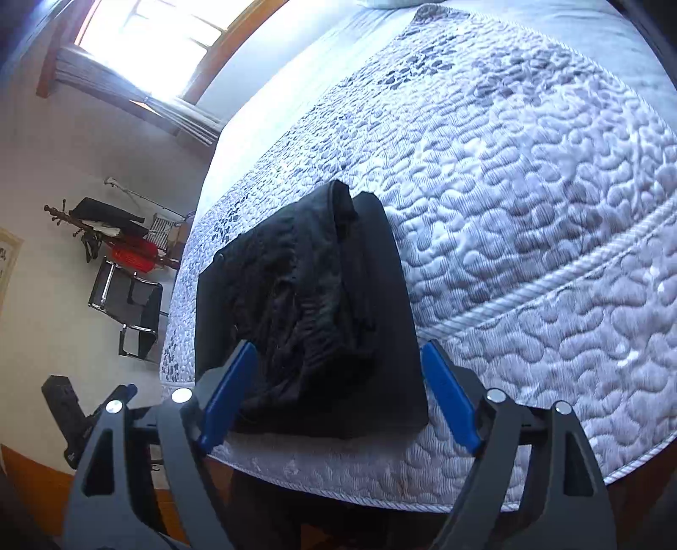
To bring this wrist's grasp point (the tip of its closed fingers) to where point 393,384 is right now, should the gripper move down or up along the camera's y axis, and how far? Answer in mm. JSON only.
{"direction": "down", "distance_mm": 45}

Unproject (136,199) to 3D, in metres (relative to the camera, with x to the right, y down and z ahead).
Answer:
(-2.220, -0.862, 2.069)

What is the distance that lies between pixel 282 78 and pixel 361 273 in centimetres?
130.4

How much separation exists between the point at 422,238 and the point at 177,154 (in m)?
2.69

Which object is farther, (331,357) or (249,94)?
(249,94)

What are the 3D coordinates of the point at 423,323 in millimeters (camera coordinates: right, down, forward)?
(75, 40, 224)

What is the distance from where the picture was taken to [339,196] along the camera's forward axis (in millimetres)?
220

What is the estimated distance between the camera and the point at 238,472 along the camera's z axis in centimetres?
34.7

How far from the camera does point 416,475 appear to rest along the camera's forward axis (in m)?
0.17

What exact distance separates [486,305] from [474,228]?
0.217 feet

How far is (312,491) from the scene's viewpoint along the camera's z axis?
227mm

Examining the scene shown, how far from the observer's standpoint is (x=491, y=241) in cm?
18.8

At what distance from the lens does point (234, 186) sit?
77.5 centimetres

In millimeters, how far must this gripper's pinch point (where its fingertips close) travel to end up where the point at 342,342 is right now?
29

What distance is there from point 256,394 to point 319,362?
0.10m

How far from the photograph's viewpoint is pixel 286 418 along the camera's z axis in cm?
21.7

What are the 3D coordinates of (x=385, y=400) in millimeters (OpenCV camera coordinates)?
(35, 95, 184)

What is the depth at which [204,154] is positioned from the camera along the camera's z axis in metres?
2.07

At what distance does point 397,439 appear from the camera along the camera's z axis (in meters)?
0.19

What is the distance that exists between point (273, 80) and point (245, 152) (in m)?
0.68

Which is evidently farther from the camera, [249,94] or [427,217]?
[249,94]

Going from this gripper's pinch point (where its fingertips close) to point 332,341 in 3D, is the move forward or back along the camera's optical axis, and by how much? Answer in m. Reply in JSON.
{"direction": "forward", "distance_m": 0.030}

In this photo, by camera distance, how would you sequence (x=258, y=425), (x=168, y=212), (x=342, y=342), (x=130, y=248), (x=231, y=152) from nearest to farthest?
(x=342, y=342), (x=258, y=425), (x=231, y=152), (x=130, y=248), (x=168, y=212)

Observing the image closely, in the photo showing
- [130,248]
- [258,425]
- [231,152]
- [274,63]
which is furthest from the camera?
[130,248]

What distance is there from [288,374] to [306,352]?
0.04 meters

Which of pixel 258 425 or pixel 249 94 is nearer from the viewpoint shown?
pixel 258 425

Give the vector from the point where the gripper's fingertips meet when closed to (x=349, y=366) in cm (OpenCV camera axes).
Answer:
(0.5, 2.3, 4.0)
